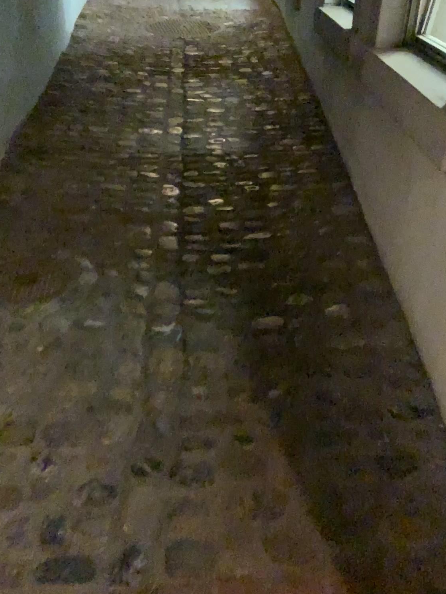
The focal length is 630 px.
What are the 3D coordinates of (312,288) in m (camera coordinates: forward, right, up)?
(2.17, 0.30, 0.03)

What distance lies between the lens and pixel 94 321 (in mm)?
2005

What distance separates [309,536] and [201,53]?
4229mm

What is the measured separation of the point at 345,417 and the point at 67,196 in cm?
161

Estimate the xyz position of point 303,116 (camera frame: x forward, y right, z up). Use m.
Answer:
(3.62, 0.45, 1.02)

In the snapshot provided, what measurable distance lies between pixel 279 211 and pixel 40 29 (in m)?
2.14

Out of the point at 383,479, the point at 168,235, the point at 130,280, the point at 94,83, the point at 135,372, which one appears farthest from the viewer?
the point at 94,83

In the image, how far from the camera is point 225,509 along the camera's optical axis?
144 centimetres

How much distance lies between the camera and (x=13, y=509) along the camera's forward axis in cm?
140

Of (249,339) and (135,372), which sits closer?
(135,372)

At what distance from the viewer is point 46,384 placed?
5.73ft

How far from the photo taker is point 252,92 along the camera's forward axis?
159 inches

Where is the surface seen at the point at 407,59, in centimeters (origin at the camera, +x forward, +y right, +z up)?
(224, 64, 83)

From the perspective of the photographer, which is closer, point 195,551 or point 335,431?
point 195,551

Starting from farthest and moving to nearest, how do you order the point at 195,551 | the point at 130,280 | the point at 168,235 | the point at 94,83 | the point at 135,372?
1. the point at 94,83
2. the point at 168,235
3. the point at 130,280
4. the point at 135,372
5. the point at 195,551

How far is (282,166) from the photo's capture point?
120 inches

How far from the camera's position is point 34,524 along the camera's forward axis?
1375 mm

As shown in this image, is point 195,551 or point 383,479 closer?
point 195,551

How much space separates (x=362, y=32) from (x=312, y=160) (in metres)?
0.62

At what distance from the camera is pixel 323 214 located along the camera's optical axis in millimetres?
2637

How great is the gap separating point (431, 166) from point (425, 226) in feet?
0.53

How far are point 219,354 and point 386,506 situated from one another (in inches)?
26.1

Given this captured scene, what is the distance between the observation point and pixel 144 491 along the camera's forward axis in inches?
58.0
